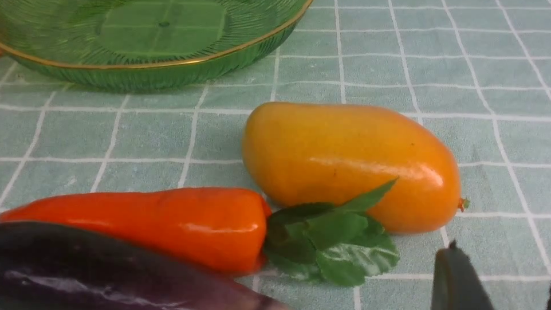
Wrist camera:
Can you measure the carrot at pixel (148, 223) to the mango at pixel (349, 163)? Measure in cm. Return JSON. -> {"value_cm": 10}
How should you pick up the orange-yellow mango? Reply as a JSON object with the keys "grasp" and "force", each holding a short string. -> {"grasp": "across its narrower width, near the middle", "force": "gentle but steady, as it is smooth and rounded"}
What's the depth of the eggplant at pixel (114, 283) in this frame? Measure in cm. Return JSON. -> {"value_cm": 21}
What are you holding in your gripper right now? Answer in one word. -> Nothing
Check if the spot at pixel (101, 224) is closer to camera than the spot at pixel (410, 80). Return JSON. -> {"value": true}
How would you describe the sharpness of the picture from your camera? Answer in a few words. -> Slightly soft and a bit grainy
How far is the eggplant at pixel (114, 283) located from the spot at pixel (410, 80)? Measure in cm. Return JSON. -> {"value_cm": 26}
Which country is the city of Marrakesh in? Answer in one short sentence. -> Marrakesh is in Morocco.
